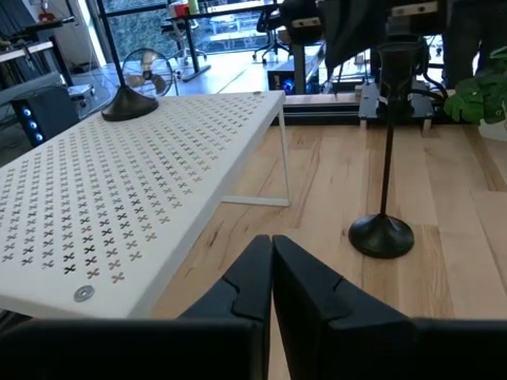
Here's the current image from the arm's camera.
If the robot picked up the black holder @ (380, 233), it would carry it to the white platform @ (87, 215) by moving it to the left in the frame.
the black holder @ (380, 233) is the destination; in depth from the camera, the white platform @ (87, 215) goes farther
